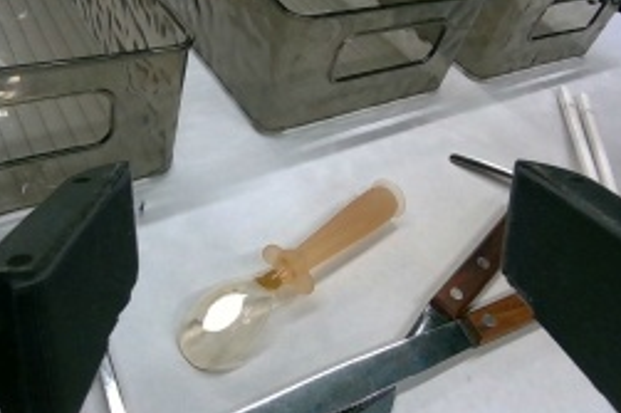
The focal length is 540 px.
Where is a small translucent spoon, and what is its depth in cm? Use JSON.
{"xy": [226, 317], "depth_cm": 21.6}
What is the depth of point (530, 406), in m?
0.22
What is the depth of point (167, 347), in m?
0.20
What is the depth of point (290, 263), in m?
0.22
